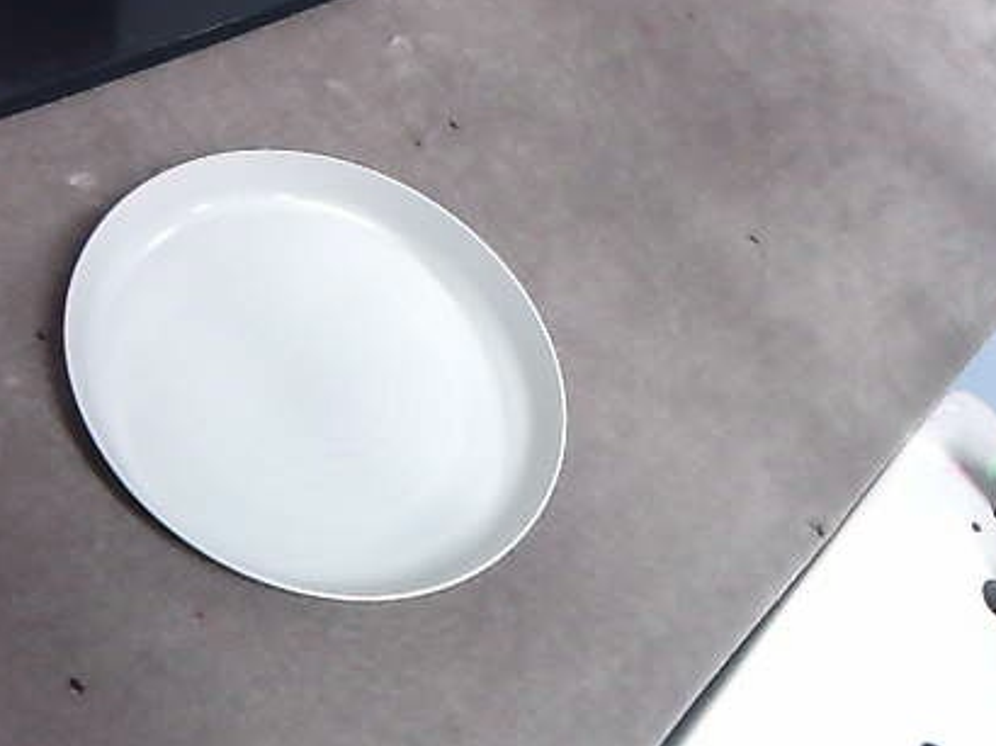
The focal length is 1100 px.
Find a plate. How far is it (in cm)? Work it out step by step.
Location: (314, 375)
Opposite edges: (80, 258), (549, 493)
Size in pixels = sqrt((549 - 80)**2 + (493 - 258)**2) = 525 px
Actual size ~ 18.9 cm
Distance = focal length * actual size / size in pixels = 1100 * 18.9 / 525 = 39.6 cm
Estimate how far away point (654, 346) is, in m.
0.51
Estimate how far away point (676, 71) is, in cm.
59.8
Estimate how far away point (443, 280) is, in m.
0.46
